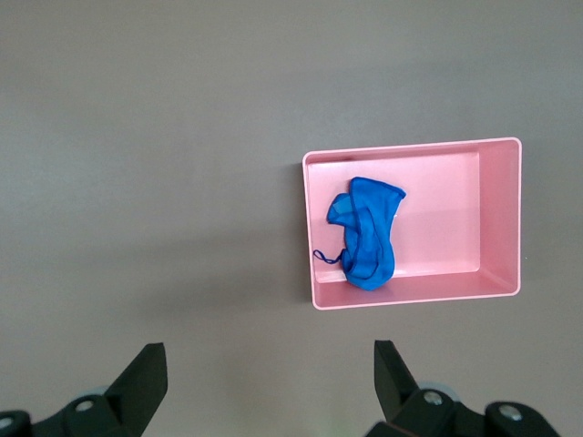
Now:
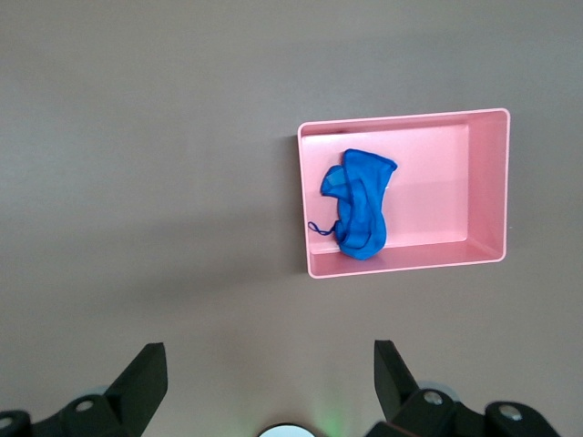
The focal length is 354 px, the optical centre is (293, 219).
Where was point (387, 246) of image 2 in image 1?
[395, 275]
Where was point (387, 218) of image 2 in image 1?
[395, 246]
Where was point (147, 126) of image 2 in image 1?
[154, 152]
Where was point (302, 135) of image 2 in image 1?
[308, 163]
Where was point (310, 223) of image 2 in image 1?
[315, 251]
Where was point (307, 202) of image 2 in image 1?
[312, 230]
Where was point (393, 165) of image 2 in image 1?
[401, 193]
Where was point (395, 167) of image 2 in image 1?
[404, 195]
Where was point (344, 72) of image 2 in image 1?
[351, 100]
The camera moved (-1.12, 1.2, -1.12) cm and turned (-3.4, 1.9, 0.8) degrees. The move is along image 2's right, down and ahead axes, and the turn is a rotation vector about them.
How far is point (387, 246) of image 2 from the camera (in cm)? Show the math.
In image 1: (395, 275)
Lens distortion: small
With the camera's turn undone = (395, 275) rotated by (3.4, -1.9, -0.8) degrees = (382, 252)
Disparity in y = 252 - 246 = 6 px, too small to triangulate
Estimated depth ≈ 65.5 cm
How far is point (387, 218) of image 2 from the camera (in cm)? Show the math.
In image 1: (395, 246)
Lens distortion: small
With the camera's turn undone = (395, 246) rotated by (3.4, -1.9, -0.8) degrees = (382, 223)
Disparity in x = 382 - 387 = -5 px, too small to triangulate
Estimated depth ≈ 64.6 cm
